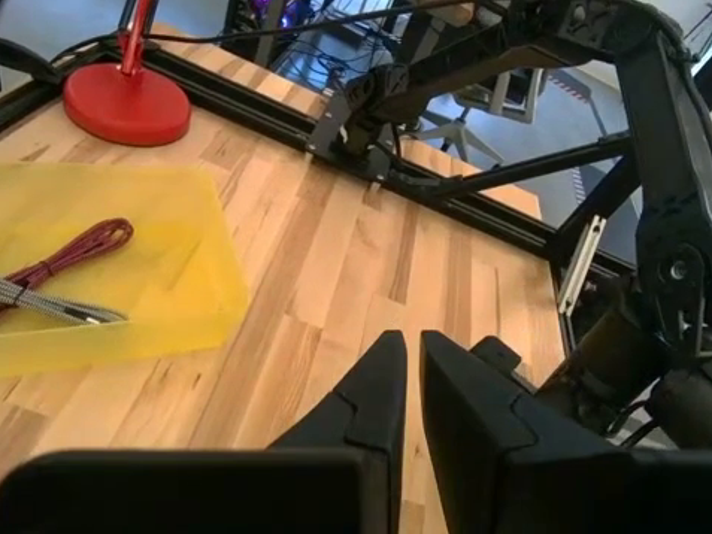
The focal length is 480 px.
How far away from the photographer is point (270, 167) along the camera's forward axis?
26.43 inches

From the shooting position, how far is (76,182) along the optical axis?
1.554 ft

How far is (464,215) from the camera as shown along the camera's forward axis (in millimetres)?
751

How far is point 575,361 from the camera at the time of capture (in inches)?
13.78

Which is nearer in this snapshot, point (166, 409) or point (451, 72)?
point (166, 409)

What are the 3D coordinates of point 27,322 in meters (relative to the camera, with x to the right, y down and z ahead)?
(-0.271, 0.046, 0.404)

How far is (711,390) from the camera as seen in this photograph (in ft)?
0.898

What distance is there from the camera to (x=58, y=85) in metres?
0.598

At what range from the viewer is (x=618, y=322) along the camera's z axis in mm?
322

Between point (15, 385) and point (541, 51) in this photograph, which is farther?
point (541, 51)

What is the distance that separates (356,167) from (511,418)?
670 millimetres

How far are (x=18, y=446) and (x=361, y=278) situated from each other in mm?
366

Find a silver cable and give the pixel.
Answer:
(15, 293)

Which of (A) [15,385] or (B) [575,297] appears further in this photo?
(B) [575,297]

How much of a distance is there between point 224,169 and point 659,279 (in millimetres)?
511

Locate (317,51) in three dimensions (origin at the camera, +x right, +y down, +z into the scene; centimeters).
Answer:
(-21.1, -118.7, 267.1)

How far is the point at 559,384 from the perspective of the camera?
35.6 cm

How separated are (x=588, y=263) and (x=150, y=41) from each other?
0.740 meters

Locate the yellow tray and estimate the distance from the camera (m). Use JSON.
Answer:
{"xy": [160, 252], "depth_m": 0.506}
